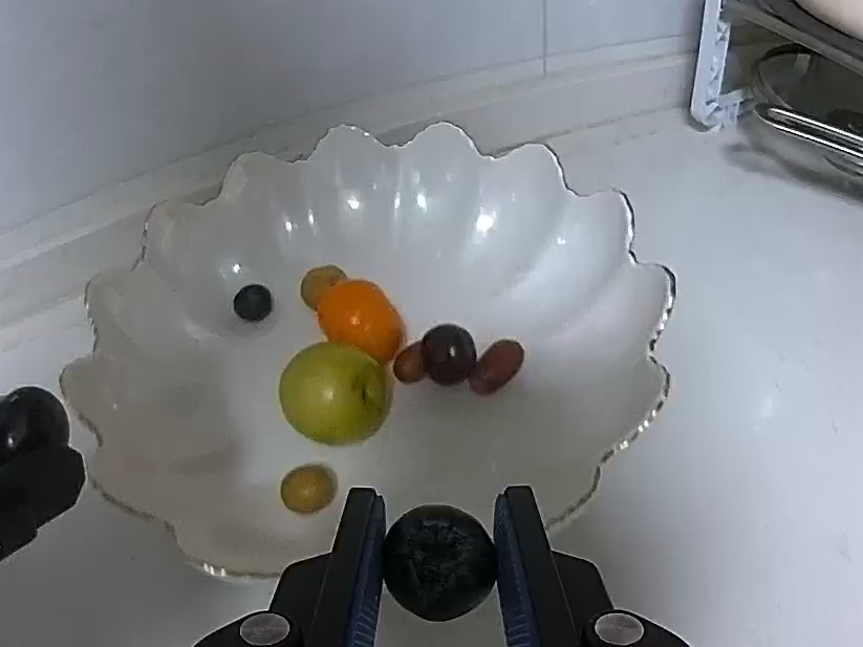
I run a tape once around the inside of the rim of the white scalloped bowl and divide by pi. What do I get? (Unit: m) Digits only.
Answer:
0.264
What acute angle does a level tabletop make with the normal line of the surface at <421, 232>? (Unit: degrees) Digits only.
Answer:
47
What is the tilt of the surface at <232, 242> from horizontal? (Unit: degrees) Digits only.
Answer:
52
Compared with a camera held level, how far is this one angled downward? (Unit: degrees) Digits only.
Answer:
46
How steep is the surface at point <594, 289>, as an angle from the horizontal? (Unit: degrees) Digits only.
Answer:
51
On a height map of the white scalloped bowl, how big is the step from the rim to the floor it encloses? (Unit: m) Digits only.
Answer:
0.059
